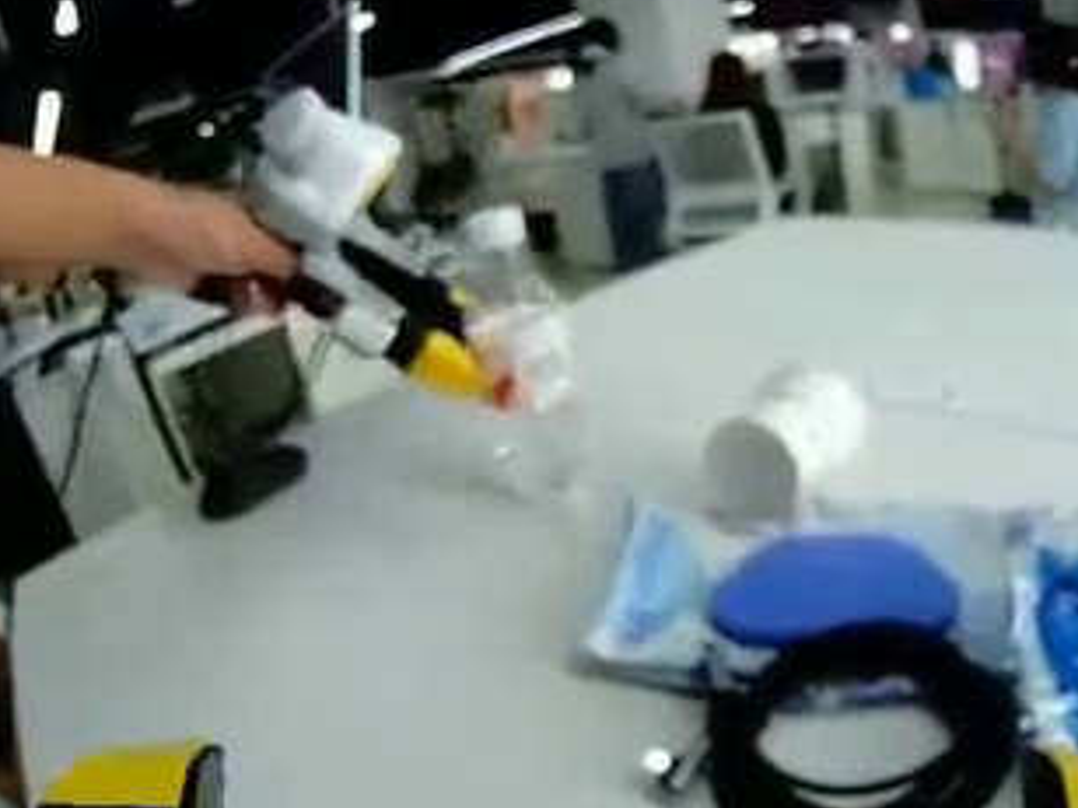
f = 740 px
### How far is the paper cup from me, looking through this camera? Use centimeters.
34.8

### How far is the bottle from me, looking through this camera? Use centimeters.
41.7

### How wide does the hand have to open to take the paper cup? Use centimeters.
4.7

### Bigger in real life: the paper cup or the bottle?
bottle

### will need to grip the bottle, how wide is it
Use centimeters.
5.3

